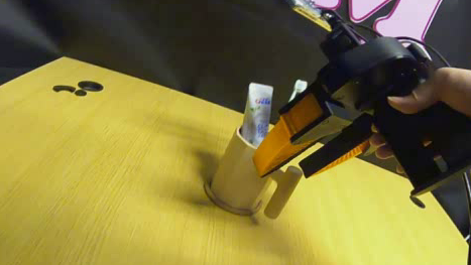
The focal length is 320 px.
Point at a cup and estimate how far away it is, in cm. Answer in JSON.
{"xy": [238, 185], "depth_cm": 38.9}
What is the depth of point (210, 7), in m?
0.55
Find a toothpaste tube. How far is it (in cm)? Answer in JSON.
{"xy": [256, 118], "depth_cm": 38.1}
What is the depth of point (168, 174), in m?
0.43
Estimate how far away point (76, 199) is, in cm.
32.9
